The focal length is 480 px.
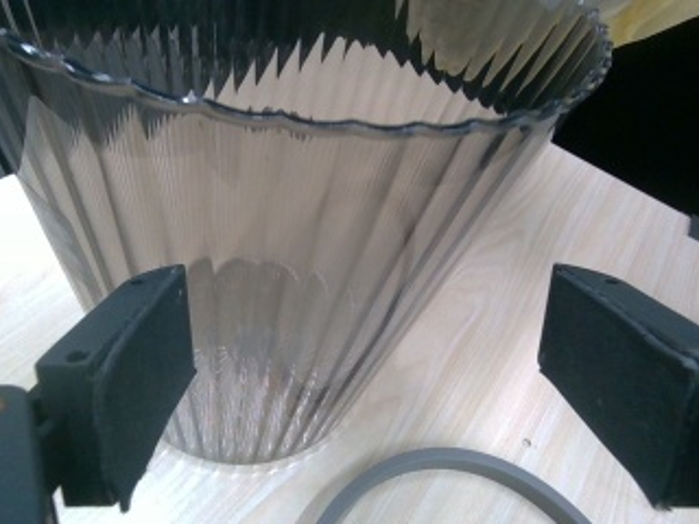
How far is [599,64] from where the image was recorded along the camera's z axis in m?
0.132

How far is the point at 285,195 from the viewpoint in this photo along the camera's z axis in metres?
0.098

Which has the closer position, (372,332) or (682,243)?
(372,332)

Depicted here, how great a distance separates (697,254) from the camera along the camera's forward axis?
0.525m

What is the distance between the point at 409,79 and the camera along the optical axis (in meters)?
0.206

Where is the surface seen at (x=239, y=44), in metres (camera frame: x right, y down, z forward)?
(-0.054, -0.105, 0.225)

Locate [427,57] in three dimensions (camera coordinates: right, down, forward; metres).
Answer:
(0.032, -0.085, 0.200)

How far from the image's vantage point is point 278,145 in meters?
0.086

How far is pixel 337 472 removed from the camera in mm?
292

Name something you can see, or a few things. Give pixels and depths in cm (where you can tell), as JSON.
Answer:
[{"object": "bin", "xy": [293, 219], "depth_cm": 10.5}, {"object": "ring", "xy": [446, 483]}]

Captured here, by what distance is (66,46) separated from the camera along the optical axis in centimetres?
17.4

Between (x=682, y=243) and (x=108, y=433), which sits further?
(x=682, y=243)

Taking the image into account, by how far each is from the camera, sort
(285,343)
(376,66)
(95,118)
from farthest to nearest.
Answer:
(376,66)
(285,343)
(95,118)

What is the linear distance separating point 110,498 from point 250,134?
6.2 cm

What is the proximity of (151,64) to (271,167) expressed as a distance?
159 millimetres

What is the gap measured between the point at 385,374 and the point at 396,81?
0.209 m

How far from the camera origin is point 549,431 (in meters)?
0.346

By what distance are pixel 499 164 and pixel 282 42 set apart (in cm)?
15.5
